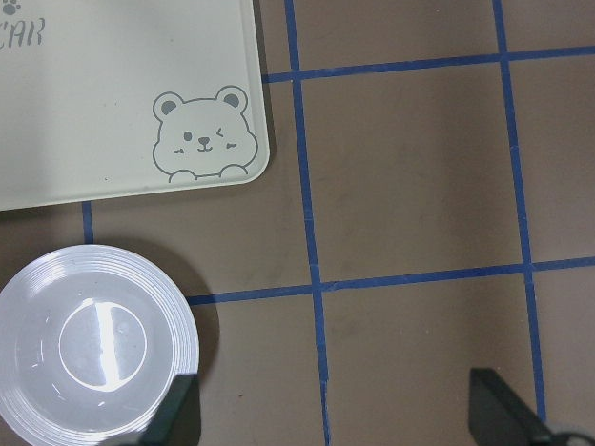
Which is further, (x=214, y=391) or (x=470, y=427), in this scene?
(x=214, y=391)

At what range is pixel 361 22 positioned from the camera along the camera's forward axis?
1.630ft

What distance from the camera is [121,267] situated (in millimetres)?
461

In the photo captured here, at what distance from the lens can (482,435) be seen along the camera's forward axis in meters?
0.135

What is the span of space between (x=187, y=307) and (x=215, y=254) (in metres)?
0.066

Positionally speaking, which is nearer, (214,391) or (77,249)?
(77,249)

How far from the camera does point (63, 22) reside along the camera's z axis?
19.31 inches

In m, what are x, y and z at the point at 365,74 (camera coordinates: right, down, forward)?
(0.076, -0.166, 0.496)

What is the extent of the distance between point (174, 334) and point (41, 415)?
0.527ft

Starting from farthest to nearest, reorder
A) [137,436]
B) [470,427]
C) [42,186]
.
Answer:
1. [42,186]
2. [137,436]
3. [470,427]

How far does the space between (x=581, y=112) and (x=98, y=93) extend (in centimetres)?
54.1

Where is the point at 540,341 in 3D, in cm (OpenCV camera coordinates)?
(27.0, 13.2, 49.3)

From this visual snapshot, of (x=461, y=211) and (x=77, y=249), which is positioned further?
(x=461, y=211)

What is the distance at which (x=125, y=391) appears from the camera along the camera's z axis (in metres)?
0.480

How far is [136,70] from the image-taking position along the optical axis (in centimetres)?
49.1

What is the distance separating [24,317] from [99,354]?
86 millimetres

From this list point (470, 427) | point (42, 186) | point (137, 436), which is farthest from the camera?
point (42, 186)

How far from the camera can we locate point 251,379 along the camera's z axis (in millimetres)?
489

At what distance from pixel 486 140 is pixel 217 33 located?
323 mm

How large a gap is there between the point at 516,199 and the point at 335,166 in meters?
0.206

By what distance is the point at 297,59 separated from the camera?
495mm

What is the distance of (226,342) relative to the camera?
1.607ft

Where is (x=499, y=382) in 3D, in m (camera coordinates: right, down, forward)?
(0.061, 0.048, 0.133)
